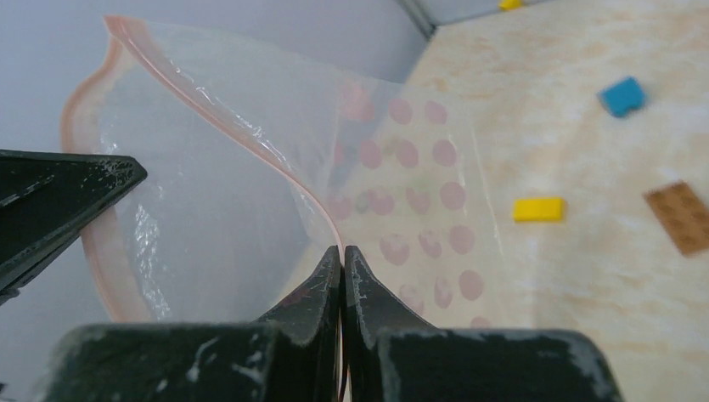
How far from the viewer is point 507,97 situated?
52.5cm

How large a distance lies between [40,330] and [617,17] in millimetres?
885

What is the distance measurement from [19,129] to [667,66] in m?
0.767

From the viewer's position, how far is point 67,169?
167 mm

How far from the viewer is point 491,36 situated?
622mm

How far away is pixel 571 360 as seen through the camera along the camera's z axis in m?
0.032

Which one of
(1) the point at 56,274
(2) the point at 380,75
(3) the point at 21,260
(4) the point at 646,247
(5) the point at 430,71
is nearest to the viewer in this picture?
(3) the point at 21,260

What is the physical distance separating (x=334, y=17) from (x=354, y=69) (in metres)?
0.099

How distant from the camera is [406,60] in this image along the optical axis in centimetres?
79.1

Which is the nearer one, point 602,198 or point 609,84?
point 602,198

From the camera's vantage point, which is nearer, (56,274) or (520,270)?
(520,270)

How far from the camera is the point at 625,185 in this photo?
36.0 cm

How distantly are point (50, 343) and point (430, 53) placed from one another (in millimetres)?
789

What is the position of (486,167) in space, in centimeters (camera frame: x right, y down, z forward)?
(17.4, -4.5, 48.6)

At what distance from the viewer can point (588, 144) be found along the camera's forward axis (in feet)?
1.338

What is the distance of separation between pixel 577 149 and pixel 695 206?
129 mm

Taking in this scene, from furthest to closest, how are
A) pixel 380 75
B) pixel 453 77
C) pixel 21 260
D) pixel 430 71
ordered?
1. pixel 380 75
2. pixel 430 71
3. pixel 453 77
4. pixel 21 260

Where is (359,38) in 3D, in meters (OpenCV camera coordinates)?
(0.010, -0.316, 0.716)

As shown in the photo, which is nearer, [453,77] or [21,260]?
[21,260]

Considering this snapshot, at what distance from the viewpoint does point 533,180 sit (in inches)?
16.93

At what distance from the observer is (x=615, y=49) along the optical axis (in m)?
0.447

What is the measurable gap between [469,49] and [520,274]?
428 millimetres

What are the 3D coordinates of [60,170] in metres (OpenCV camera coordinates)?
(-0.134, -0.014, 0.165)
